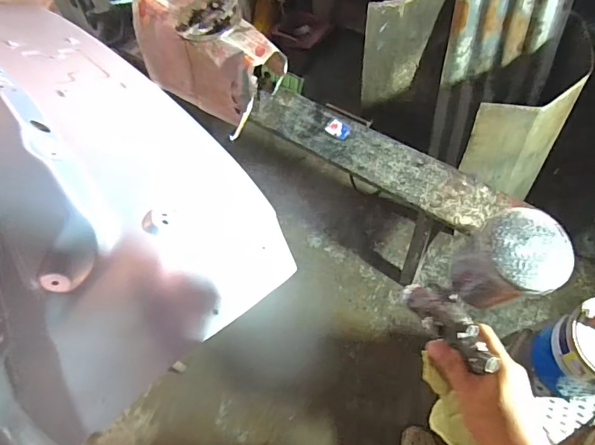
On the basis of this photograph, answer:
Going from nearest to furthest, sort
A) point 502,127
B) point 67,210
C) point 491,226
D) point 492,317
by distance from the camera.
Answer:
point 491,226, point 67,210, point 502,127, point 492,317

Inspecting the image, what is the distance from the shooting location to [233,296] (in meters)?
0.616

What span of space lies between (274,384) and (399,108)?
1.104 metres

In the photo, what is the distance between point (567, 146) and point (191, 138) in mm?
1502

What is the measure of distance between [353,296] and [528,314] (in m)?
0.603

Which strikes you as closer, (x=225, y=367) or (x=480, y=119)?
(x=480, y=119)

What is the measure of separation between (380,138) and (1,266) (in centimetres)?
107.4

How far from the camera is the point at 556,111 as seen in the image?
1.185 meters

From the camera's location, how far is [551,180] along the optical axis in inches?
67.95

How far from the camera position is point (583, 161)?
63.01 inches

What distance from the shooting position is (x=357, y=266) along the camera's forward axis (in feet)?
5.208

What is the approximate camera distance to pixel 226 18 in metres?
1.378

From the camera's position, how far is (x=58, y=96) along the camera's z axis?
798 mm

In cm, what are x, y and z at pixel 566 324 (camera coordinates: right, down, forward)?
(51.5, 19.6, 79.8)

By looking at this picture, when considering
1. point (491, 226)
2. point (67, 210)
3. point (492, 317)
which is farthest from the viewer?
point (492, 317)

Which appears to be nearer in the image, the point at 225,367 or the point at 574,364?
the point at 574,364

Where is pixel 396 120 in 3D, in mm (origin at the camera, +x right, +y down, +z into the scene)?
(390, -395, 1692)

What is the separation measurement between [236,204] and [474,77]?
3.867 feet

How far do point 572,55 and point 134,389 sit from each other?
1.583m

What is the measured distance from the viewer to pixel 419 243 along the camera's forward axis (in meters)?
1.305

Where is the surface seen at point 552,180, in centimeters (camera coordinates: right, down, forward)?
(104.4, -17.2, 172.1)

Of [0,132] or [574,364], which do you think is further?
[574,364]

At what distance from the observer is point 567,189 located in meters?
1.667
